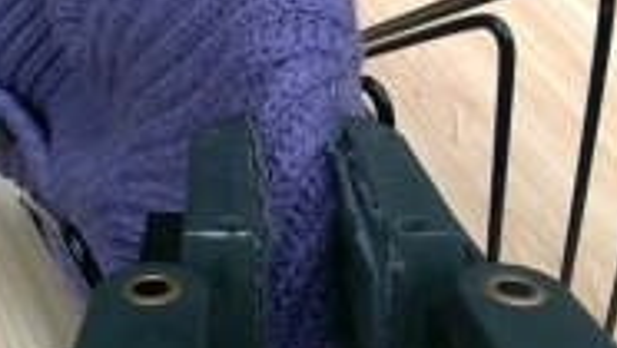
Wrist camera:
Give an estimate of the distance between the point at (333, 91) and the knit at pixel (293, 230). (Unit: mm) Leave out the unit. Write "unknown" for anything that's not in the picture.
25
What distance separates the point at (31, 87) from the camera in mm? Leave out the unit.
190
Which is nearest the camera out of the point at (207, 64) and the point at (436, 157)?
point at (207, 64)
